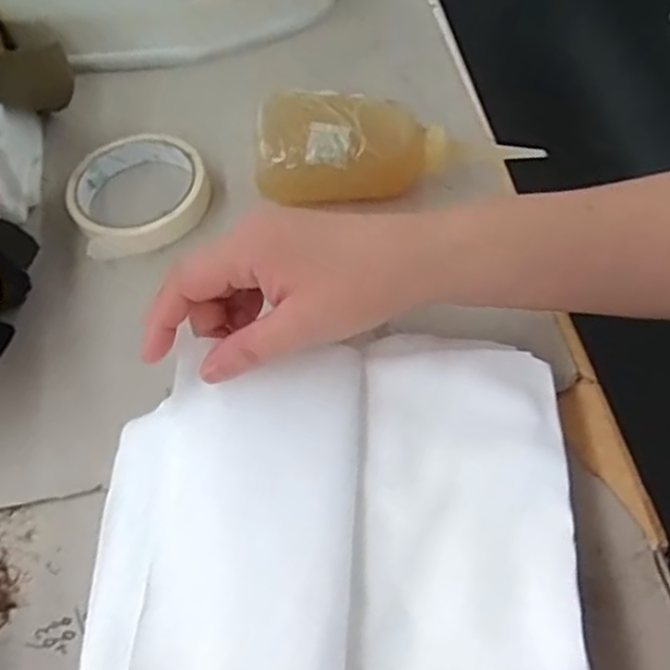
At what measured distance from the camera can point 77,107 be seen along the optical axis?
0.554m

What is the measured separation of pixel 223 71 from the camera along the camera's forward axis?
0.562 meters

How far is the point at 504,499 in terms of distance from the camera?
0.992 feet

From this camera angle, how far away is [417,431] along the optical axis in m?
0.330

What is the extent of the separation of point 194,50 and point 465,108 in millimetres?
219

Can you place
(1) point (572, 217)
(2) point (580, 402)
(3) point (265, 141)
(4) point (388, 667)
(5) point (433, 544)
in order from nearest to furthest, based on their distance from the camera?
(4) point (388, 667), (5) point (433, 544), (1) point (572, 217), (2) point (580, 402), (3) point (265, 141)

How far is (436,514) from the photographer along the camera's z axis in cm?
30.2

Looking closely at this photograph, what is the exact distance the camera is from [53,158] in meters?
0.539

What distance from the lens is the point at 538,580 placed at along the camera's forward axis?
27.6 cm

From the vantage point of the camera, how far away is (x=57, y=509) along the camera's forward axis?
37.1 centimetres

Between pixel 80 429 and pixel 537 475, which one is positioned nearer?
pixel 537 475

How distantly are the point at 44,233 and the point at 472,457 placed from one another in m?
0.319

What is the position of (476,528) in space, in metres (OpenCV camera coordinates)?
(0.062, 0.085, 0.296)

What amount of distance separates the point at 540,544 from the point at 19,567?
26.0 cm

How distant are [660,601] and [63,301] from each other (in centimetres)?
37.7

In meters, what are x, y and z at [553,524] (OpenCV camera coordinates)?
(0.095, 0.082, 0.292)

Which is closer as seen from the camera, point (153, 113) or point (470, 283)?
point (470, 283)

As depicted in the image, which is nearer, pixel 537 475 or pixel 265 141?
pixel 537 475

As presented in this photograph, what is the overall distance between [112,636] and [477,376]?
0.204 metres

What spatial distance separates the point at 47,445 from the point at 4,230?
0.470ft

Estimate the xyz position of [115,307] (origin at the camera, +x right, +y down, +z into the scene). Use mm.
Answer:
(-135, -16, 439)

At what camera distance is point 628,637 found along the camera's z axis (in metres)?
0.295

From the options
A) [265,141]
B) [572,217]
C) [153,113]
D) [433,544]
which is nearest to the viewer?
[433,544]
